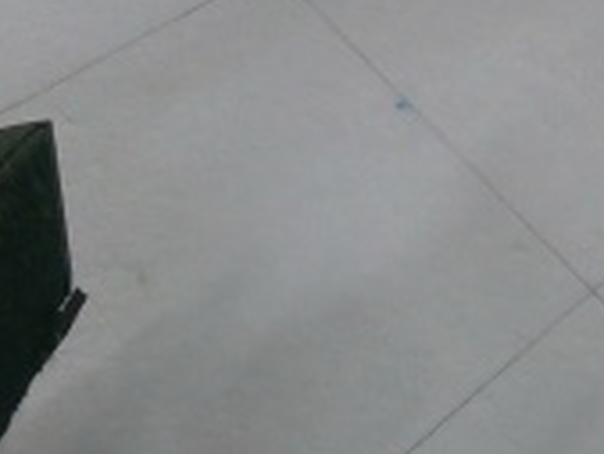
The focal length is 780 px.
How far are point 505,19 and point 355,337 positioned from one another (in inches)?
3.11

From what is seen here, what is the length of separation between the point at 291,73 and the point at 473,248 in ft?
0.163

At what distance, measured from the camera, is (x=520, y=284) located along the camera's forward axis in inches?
5.37

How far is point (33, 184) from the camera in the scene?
8.9 cm

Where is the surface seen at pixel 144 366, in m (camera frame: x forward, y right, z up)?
(0.125, -0.025, -0.022)

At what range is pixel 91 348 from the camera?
0.126 m

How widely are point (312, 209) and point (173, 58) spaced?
0.138 ft

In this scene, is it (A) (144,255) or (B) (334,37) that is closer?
(A) (144,255)

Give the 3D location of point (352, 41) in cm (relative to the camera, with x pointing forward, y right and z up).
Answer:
(15.8, 1.0, 3.8)

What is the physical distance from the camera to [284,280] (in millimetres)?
134

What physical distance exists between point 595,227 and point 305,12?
0.236 ft

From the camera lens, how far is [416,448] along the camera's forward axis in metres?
0.122

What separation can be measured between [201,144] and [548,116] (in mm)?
68

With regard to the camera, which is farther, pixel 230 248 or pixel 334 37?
pixel 334 37

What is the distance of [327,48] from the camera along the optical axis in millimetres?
157

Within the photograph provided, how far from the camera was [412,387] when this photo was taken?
0.415 ft

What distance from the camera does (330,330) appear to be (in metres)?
0.130

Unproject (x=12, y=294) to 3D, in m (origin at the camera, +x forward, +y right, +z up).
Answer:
(0.085, -0.031, -0.007)

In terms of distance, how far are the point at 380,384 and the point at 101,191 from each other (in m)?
0.059

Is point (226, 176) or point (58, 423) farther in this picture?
point (226, 176)

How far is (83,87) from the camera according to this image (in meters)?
0.149
